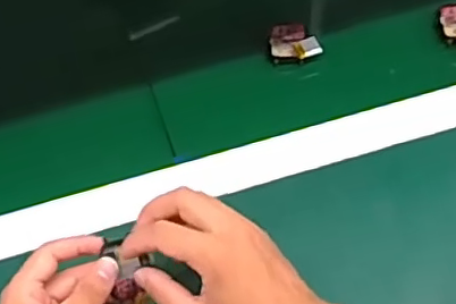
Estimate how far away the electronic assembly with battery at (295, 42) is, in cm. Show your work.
Edges: (268, 47), (322, 47)
Physical span ~ 5.1 cm
Apparent span = 322 - 268 = 54 px
Focal length ~ 670 px
Depth = focal length * physical span / apparent span = 670 * 5.1 / 54 = 63.3 cm
